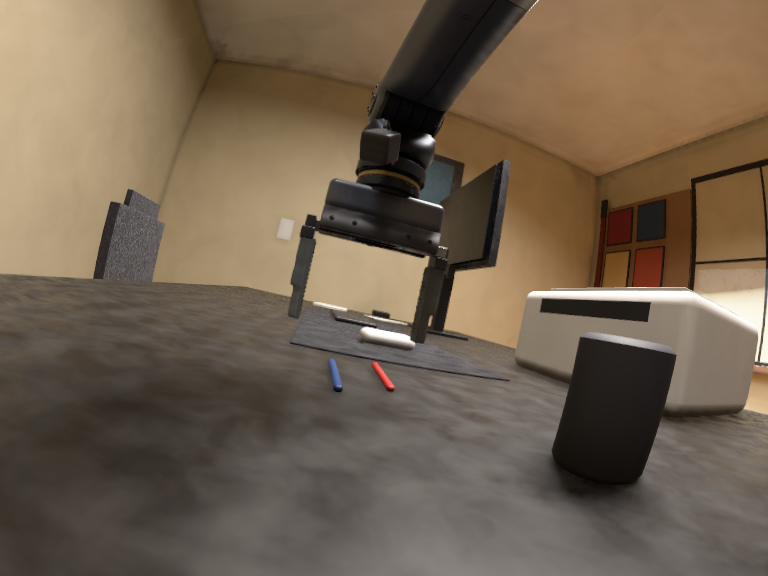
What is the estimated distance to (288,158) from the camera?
298.4 cm

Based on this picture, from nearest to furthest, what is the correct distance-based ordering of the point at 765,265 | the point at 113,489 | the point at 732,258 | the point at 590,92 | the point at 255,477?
the point at 113,489 < the point at 255,477 < the point at 765,265 < the point at 732,258 < the point at 590,92

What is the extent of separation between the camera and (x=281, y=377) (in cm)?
33.7

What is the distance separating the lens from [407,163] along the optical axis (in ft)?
1.010

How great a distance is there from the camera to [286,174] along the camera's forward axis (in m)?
2.982

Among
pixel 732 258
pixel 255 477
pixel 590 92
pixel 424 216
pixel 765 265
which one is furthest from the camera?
pixel 590 92

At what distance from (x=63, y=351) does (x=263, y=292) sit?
212.7 cm

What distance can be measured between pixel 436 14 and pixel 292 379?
1.145ft

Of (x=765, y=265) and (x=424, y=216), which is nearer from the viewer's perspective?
(x=424, y=216)

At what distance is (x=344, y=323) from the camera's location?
45.70 inches

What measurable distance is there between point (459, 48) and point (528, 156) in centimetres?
379.1

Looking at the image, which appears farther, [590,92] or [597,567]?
[590,92]

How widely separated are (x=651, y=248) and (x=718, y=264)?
78.3cm

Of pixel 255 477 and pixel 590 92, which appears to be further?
pixel 590 92

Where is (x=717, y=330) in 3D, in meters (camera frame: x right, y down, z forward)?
(0.606, 0.077, 0.437)

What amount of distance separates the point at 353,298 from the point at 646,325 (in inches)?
105.76

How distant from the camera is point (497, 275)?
11.036ft

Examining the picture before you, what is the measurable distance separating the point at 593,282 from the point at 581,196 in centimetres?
101.3

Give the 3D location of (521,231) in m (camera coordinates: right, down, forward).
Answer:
(1.415, -0.582, 3.424)

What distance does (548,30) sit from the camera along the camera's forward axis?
180.9cm

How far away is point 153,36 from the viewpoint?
1.680m

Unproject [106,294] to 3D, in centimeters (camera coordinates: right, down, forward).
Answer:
(-49.9, 1.2, 50.0)

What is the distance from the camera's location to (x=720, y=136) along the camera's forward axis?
1.895 m
